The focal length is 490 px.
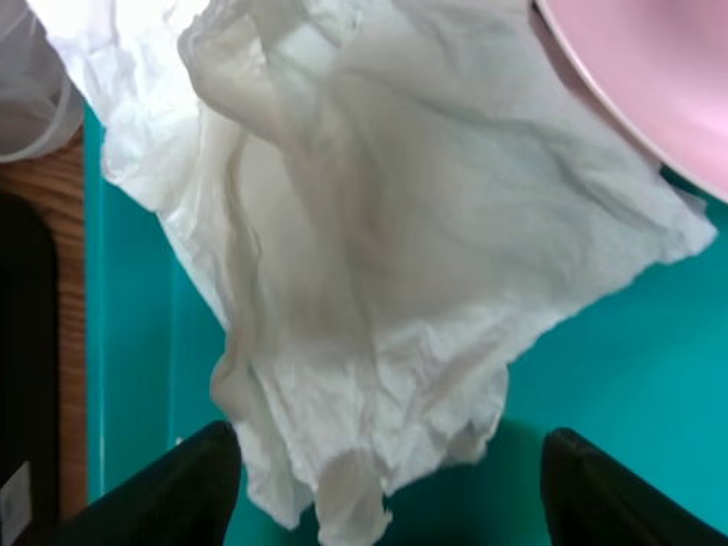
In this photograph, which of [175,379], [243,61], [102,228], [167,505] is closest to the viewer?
[167,505]

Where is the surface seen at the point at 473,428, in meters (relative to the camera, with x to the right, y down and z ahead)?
(0.027, 0.038, 0.118)

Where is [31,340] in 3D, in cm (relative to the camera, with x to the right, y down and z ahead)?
(-9.1, 1.9, 14.0)

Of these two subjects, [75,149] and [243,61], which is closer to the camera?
[243,61]

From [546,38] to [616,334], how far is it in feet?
0.24

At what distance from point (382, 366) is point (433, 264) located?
0.03m

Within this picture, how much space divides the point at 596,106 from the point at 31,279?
0.482 ft

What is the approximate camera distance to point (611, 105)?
9.1 cm

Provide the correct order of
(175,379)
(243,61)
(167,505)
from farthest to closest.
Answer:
(175,379), (243,61), (167,505)

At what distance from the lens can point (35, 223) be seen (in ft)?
0.46

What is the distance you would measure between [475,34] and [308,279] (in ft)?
0.20

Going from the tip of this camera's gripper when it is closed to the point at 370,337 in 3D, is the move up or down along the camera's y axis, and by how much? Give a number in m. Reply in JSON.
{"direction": "up", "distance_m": 0.020}

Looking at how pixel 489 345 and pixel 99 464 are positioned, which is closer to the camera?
pixel 489 345

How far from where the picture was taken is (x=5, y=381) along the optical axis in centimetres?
13.2

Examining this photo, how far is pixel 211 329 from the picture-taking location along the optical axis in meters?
0.14

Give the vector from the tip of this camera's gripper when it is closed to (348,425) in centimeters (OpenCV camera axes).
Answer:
(-0.8, 0.1, 1.7)

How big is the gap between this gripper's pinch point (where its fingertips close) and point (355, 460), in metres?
0.02

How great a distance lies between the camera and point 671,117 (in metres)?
0.09

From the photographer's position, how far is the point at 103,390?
13.6 cm

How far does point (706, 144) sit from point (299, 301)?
0.295 feet

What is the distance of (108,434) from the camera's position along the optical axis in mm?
140

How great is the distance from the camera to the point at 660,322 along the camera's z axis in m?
0.12

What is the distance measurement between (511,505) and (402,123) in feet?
0.37

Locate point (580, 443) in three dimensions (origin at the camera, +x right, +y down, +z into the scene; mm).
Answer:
(37, 29, 81)

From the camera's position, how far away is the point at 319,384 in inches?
4.41

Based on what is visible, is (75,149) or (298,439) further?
(75,149)

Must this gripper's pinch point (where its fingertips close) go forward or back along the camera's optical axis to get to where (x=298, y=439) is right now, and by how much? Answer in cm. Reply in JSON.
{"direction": "forward", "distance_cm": 1.9}
